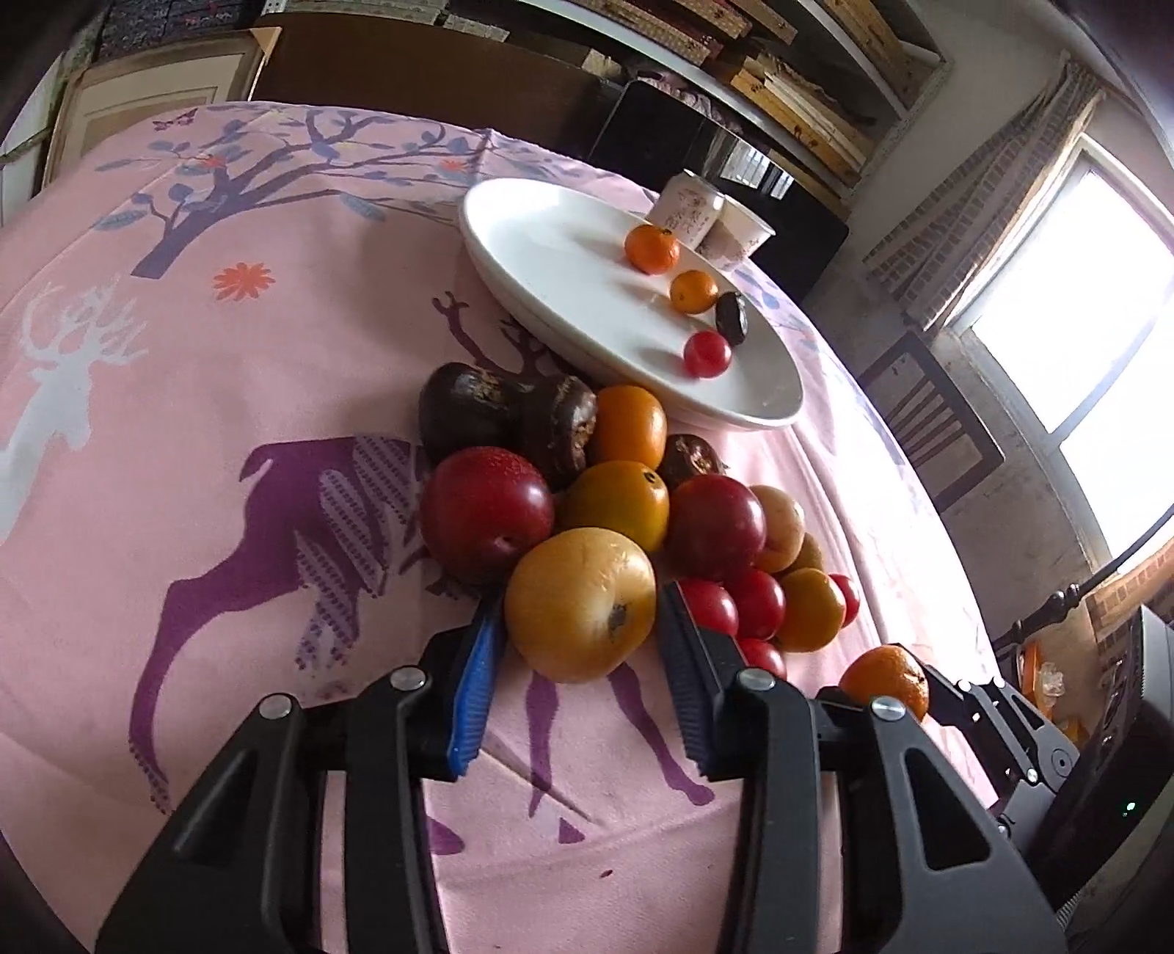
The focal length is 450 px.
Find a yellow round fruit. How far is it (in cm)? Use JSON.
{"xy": [613, 494], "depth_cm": 14.1}
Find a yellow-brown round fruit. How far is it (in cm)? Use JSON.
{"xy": [580, 597], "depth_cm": 10.8}
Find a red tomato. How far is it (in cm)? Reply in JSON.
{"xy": [756, 591], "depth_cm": 15.5}
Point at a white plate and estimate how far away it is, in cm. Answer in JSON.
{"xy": [544, 243], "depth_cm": 28.2}
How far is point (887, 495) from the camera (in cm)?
34.0
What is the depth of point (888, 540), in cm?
29.7
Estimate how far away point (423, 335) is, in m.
0.185
